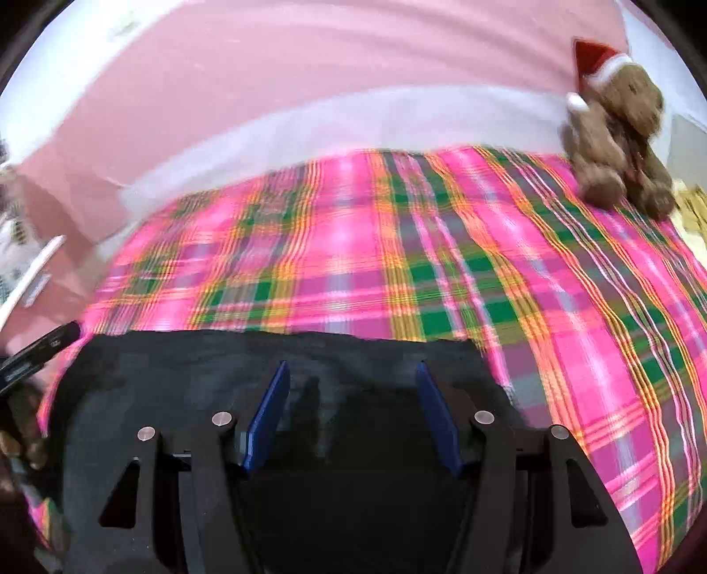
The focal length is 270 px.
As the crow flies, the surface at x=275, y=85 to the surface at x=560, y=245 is 65.7 cm.
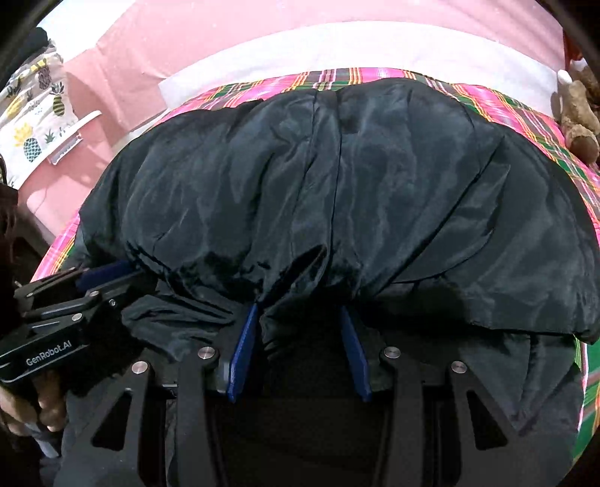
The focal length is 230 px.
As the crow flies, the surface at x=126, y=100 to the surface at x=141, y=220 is 109.3 cm.
